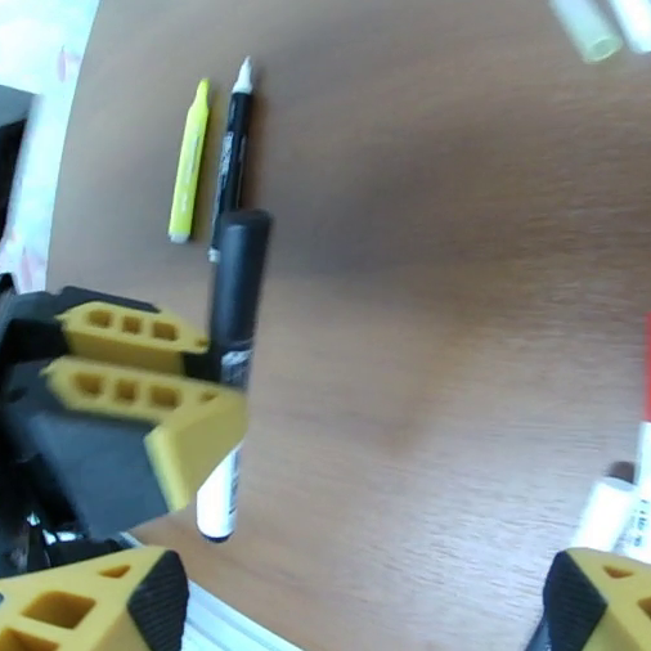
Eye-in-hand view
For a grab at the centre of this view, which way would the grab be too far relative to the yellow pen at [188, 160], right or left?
right
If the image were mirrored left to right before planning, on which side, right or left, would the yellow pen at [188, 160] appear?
right
